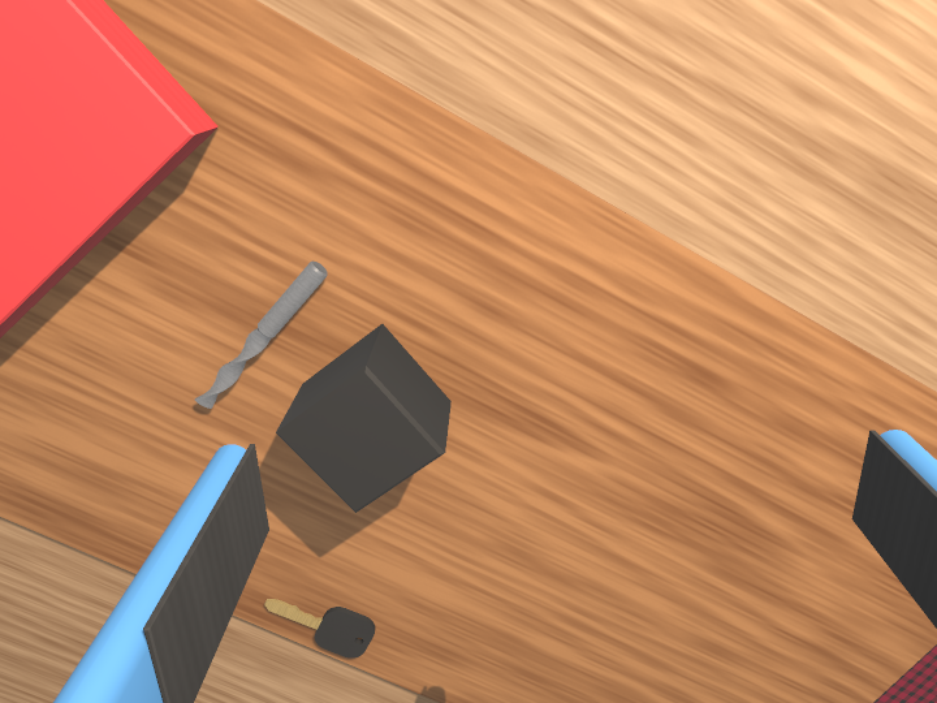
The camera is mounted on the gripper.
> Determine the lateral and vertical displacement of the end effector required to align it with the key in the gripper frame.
7.8 centimeters to the left and 17.9 centimeters down.
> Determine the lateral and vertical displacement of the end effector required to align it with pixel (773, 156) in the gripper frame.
8.7 centimeters to the right and 2.8 centimeters up.
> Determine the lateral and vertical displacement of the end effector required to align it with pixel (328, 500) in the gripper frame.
7.6 centimeters to the left and 11.2 centimeters down.
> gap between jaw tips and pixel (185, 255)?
19.8 centimeters.
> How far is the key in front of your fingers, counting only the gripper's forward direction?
Roughly 15.5 centimeters.
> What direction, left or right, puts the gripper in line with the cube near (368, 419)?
From what I can see, left.
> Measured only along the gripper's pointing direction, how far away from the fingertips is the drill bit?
14.9 centimeters ahead.
